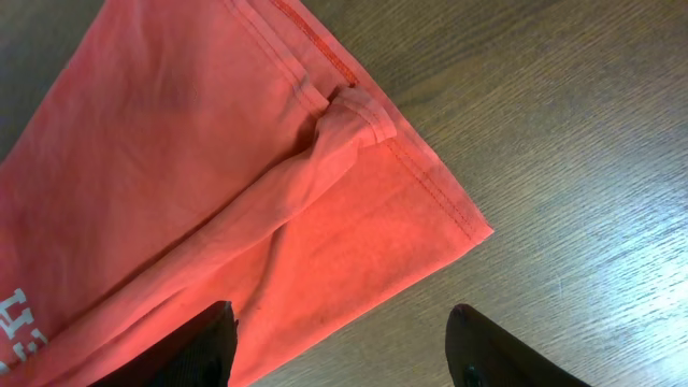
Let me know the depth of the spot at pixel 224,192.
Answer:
277 mm
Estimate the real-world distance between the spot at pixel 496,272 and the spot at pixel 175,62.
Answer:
292 mm
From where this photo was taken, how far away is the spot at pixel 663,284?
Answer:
216 mm
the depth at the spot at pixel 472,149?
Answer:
236 mm
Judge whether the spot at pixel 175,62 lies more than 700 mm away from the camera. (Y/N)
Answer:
N
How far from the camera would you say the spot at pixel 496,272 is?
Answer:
238 mm
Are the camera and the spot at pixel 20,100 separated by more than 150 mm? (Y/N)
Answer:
Y
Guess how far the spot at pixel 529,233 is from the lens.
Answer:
232 mm
